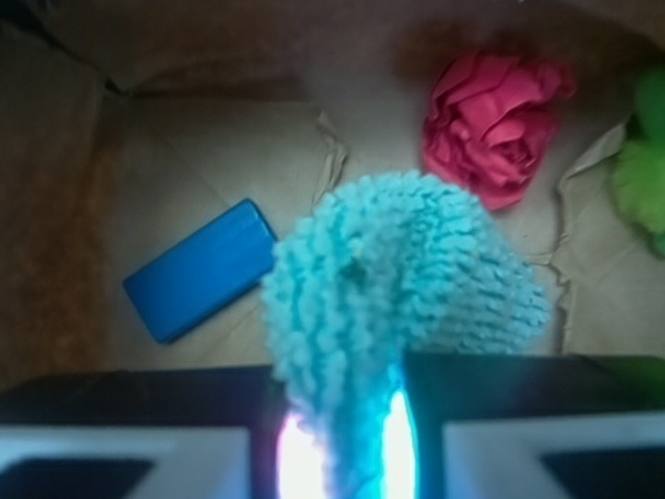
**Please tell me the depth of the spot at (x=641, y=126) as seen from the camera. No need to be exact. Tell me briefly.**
That's 18 centimeters.

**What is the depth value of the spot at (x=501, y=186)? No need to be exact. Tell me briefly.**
Roughly 18 centimeters from the viewpoint.

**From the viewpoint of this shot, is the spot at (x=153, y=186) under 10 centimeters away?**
no

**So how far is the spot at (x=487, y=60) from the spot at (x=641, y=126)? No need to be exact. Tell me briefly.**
Roughly 7 centimeters.

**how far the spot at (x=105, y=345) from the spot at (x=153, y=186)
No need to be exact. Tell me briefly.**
Roughly 7 centimeters.

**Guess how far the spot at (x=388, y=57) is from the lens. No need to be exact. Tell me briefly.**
Depth: 20 centimeters.

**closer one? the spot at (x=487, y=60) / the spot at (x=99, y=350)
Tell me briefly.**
The spot at (x=487, y=60) is the nearer one.

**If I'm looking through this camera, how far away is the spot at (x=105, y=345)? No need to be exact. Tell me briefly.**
Looks like 20 centimeters.

